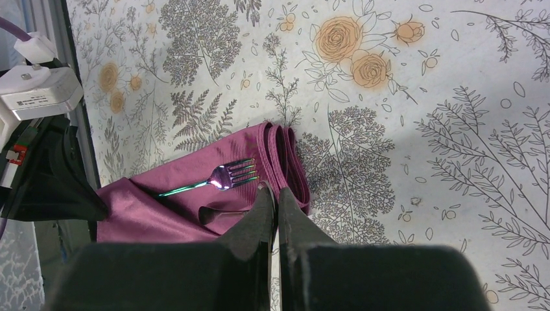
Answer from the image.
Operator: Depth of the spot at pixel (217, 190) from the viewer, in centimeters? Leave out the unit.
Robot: 26.5
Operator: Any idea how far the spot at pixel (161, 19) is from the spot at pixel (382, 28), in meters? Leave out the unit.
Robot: 0.253
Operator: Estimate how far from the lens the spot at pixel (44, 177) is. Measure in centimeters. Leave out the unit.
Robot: 25.9
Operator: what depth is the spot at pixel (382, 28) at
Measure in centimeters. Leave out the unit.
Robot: 22.0
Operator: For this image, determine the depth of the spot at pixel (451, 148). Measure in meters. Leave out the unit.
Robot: 0.195
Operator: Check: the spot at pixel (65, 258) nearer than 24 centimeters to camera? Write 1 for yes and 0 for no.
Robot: 0
